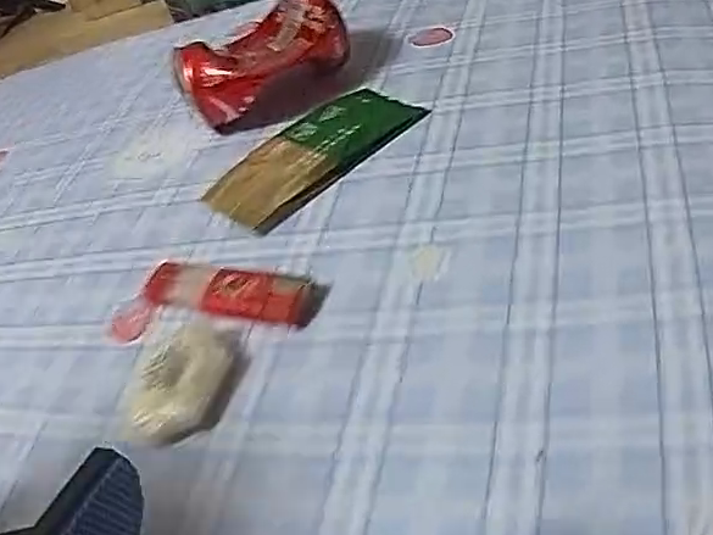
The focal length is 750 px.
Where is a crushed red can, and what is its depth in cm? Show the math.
Location: (265, 59)
Endpoints: (185, 98), (342, 16)
Span in the image = √((342 − 185)² + (98 − 16)²) = 177 px
True span ≈ 9.8 cm
Depth = focal length × true span / span in the image = 750 × 9.8 / 177 = 41.5 cm
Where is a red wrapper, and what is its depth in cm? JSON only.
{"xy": [232, 293], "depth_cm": 29.4}
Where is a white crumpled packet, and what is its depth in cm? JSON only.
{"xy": [179, 382], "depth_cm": 25.7}
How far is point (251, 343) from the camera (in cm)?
28.4
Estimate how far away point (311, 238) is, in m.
0.325
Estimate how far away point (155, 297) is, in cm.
31.6
